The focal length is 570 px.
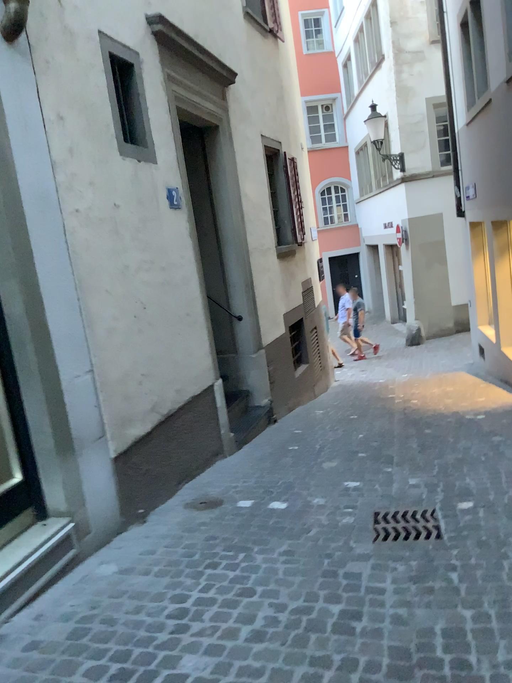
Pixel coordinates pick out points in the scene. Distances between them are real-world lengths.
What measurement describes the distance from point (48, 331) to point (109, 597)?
4.27ft

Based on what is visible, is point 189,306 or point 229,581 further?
point 189,306

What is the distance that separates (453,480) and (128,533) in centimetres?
221

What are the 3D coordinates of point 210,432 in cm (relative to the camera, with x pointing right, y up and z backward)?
(-37, -82, -473)

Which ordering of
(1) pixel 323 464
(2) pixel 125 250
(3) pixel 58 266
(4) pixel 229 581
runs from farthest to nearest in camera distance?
(1) pixel 323 464 > (2) pixel 125 250 > (3) pixel 58 266 > (4) pixel 229 581

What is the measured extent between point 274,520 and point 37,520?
4.41 feet

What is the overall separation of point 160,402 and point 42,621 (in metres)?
1.77

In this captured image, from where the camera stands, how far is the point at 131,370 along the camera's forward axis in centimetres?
366

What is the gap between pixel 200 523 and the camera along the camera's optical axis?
11.1ft

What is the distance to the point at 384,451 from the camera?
15.7ft

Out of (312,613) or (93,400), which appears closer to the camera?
(312,613)

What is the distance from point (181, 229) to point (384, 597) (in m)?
3.10

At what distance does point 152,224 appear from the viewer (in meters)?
4.06

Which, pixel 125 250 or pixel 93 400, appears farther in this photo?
pixel 125 250

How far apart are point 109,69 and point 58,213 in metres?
1.32

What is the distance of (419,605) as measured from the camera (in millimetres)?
2373

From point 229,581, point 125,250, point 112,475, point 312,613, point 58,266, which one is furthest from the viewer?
point 125,250

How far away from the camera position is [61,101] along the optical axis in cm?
316

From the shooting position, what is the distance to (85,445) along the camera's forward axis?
3.10 m

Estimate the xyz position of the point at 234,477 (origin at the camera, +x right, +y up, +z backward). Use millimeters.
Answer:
(-151, -1082, -4277)

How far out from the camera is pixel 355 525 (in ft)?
10.8

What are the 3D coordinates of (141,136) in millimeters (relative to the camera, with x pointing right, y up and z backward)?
(-819, 1428, -4094)

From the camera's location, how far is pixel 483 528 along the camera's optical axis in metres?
3.09
